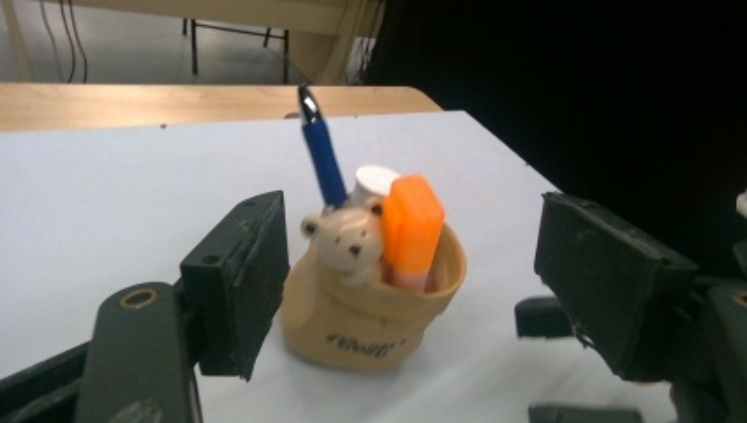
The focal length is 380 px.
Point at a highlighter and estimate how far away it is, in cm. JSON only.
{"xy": [413, 215], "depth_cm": 14.4}
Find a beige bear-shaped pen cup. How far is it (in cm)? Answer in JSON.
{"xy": [356, 321], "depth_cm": 17.8}
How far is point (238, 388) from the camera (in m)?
0.190
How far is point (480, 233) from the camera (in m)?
0.351
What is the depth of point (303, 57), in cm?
195.7
